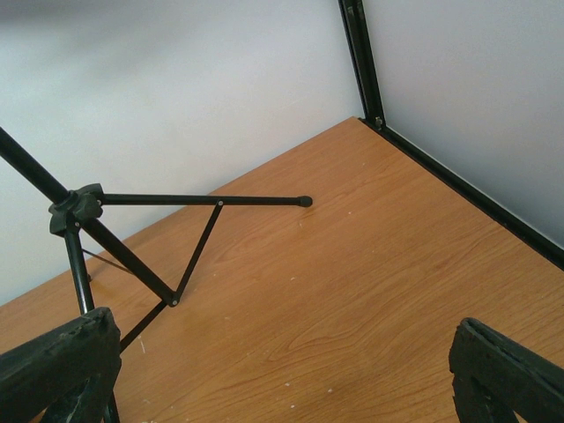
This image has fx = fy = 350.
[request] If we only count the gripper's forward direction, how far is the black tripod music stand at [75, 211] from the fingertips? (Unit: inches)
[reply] 9.1 inches
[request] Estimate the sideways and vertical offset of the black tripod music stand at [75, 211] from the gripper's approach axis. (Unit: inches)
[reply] left by 8.3 inches and down by 3.4 inches
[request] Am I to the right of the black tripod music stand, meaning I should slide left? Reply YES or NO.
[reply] YES
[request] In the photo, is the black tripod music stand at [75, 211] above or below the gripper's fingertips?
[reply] above
